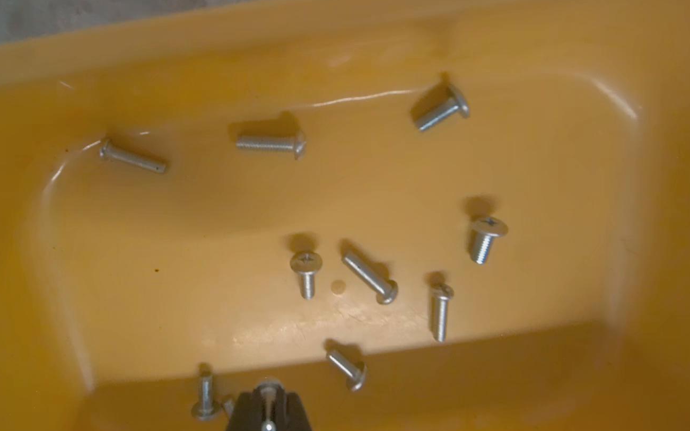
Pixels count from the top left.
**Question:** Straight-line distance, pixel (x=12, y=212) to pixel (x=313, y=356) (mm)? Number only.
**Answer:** 116

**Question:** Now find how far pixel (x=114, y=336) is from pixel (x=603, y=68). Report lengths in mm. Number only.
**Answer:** 186

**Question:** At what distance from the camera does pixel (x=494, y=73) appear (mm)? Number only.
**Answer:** 120

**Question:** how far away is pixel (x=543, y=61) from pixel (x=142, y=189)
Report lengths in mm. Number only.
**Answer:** 133

